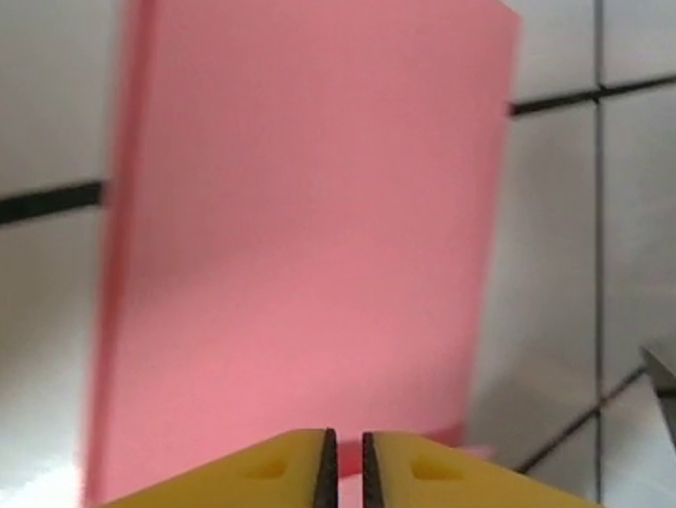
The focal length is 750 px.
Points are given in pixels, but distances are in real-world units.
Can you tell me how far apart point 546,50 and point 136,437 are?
140mm

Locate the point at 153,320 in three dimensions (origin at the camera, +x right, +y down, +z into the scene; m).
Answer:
(-0.029, 0.010, 0.119)

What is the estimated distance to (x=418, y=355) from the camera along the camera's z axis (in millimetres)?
170

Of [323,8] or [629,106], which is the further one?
[629,106]

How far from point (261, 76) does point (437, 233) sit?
6.1 cm

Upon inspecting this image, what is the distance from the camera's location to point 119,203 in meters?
0.112

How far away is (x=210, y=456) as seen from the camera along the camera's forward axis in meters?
0.132

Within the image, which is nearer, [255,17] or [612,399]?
[255,17]

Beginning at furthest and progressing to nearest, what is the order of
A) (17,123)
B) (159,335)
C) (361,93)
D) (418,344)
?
(418,344) → (361,93) → (159,335) → (17,123)

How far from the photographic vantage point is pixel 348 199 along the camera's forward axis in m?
0.147

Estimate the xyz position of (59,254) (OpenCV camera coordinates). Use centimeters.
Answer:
(-4.0, 0.0, 10.6)

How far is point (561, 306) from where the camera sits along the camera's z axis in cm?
21.7

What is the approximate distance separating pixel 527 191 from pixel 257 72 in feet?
0.312

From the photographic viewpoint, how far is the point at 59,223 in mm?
106

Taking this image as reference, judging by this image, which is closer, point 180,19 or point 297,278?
point 180,19

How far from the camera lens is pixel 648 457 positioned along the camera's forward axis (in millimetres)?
281

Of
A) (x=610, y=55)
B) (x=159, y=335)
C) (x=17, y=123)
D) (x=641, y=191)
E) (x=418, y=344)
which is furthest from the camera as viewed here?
(x=641, y=191)

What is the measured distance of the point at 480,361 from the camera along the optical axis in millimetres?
190

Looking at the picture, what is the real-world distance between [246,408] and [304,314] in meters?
0.020

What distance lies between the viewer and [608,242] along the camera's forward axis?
0.768 feet

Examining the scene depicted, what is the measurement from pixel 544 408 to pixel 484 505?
0.499 ft

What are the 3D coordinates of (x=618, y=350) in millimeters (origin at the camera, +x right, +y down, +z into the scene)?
(93, 32, 250)

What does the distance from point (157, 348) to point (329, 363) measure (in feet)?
0.132
